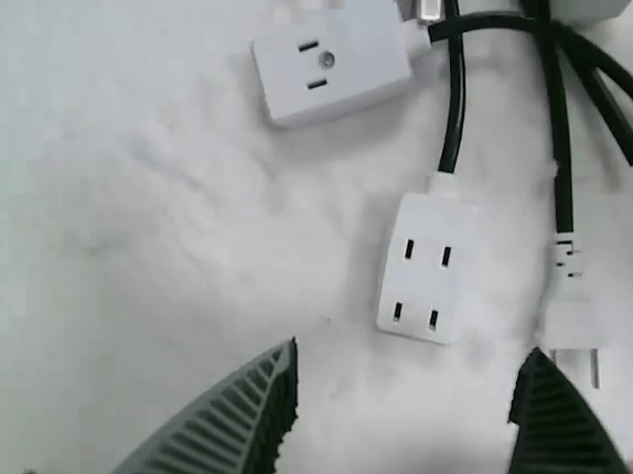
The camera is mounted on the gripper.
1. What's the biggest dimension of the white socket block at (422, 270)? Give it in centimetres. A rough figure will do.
roughly 6 cm
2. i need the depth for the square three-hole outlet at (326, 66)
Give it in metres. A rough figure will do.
roughly 0.17 m
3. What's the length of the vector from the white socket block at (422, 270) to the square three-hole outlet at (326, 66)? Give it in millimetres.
roughly 75 mm
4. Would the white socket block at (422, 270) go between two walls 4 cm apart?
yes
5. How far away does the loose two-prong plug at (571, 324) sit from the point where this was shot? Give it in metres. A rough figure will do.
roughly 0.17 m
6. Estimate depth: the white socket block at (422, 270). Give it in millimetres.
roughly 165 mm
